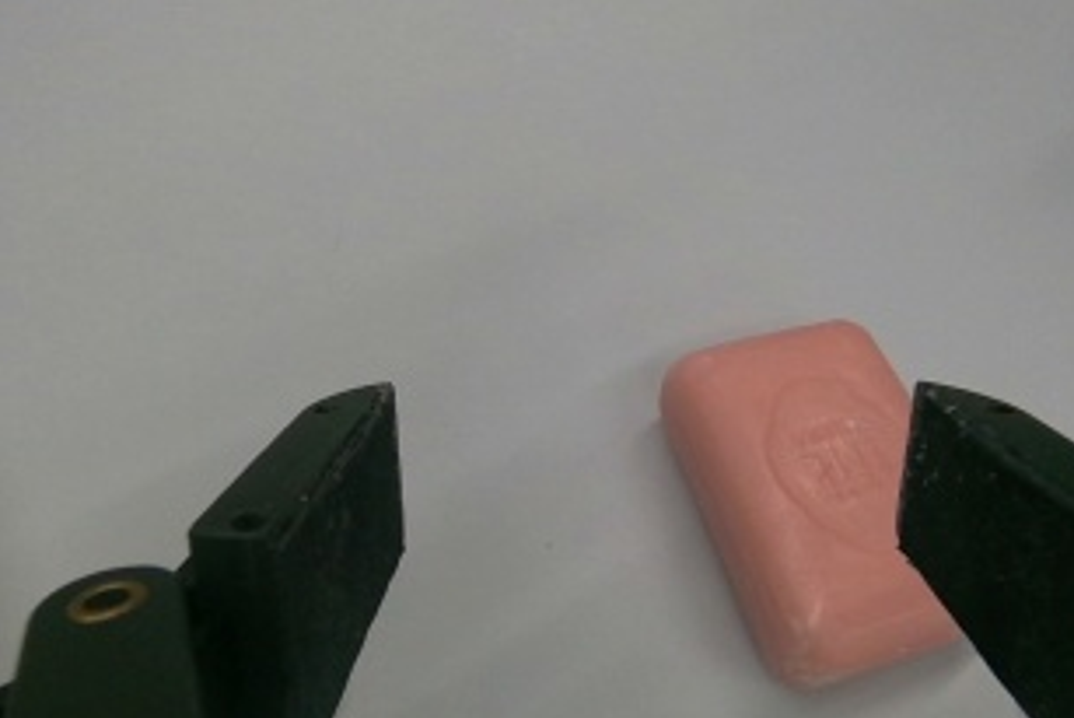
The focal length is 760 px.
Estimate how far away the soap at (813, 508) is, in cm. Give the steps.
True size ≈ 7.4 cm
Opposite edges: (763, 338), (863, 674)
Size in the image = √((863 - 763)² + (674 - 338)²) = 351 px
Distance = focal length · true size / size in the image = 760 · 7.4 / 351 = 16.0 cm
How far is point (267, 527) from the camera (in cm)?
6.7
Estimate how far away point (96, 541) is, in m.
0.171
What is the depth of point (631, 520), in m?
0.180
